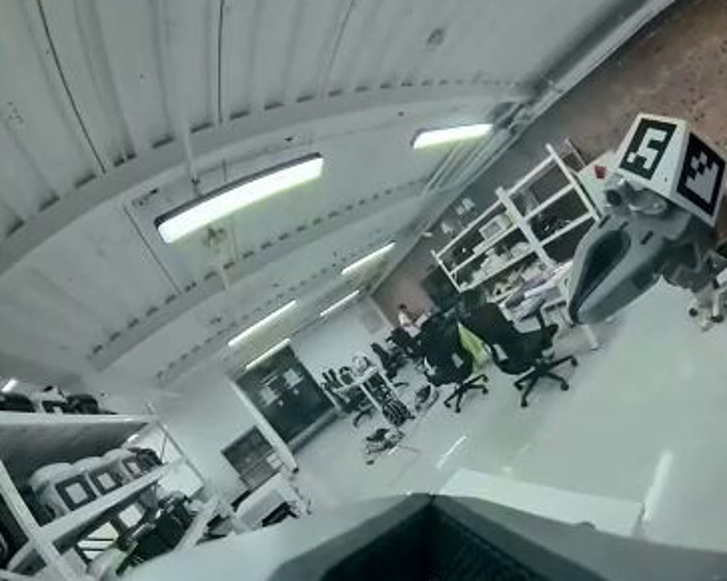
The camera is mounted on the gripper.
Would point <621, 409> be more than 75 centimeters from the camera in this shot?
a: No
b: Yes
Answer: b
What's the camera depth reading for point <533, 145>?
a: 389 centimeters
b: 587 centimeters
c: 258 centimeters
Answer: a
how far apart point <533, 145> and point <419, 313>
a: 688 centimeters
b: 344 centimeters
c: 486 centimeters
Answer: b
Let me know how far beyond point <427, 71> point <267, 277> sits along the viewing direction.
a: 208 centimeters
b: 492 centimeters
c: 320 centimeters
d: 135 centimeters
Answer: a
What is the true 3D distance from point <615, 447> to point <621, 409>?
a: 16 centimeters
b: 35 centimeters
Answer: b
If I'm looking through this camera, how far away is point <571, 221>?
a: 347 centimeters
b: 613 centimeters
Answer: a
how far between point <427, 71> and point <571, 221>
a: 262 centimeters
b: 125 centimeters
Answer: a
